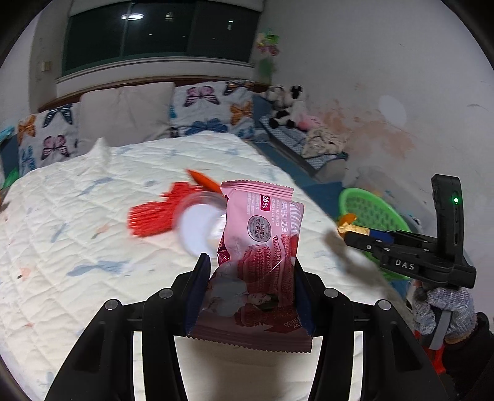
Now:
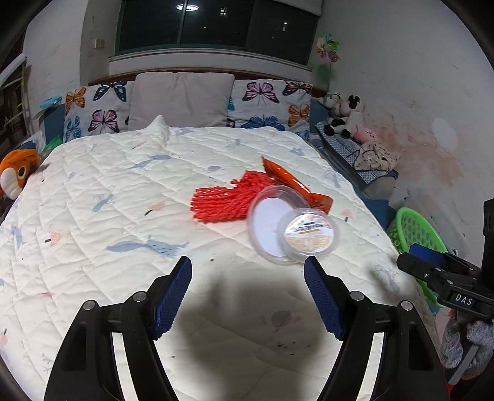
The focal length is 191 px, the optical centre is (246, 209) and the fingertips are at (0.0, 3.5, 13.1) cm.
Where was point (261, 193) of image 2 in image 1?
[186, 202]
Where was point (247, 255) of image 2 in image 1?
[182, 261]
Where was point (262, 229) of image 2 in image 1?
[190, 235]
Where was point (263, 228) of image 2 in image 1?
[192, 234]
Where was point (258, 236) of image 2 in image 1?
[188, 242]
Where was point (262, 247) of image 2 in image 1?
[193, 252]
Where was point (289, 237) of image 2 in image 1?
[214, 238]
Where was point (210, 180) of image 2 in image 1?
[147, 196]
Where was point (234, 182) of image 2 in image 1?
[164, 195]
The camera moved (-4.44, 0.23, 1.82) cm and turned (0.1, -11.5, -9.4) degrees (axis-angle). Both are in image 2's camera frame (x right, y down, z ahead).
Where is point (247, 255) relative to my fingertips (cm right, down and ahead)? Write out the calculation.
Same point in image 1: (182, 261)
Lens distortion: too large to triangulate
Depth ≈ 21.6 cm
Right of the camera = (x - centre x) · depth / focal length = (247 - 246) · 21.6 / 191 = 0.1 cm
Down from the camera = (y - centre y) · depth / focal length = (255 - 209) · 21.6 / 191 = 5.2 cm
From the fingertips = (right, down, depth) - fingertips = (0.1, 5.2, 21.6) - (0.0, 3.5, 13.1) = (0.1, 1.7, 8.5) cm
Between the fingers? no
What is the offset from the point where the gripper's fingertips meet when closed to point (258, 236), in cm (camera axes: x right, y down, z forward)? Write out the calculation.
Same point in image 1: (188, 242)
Lens distortion: too large to triangulate
Depth ≈ 20.8 cm
Right of the camera = (x - centre x) · depth / focal length = (258 - 246) · 20.8 / 191 = 1.3 cm
Down from the camera = (y - centre y) · depth / focal length = (236 - 209) · 20.8 / 191 = 2.9 cm
From the fingertips = (right, down, depth) - fingertips = (1.3, 2.9, 20.8) - (0.0, 3.5, 13.1) = (1.3, -0.6, 7.7) cm
Between the fingers? no
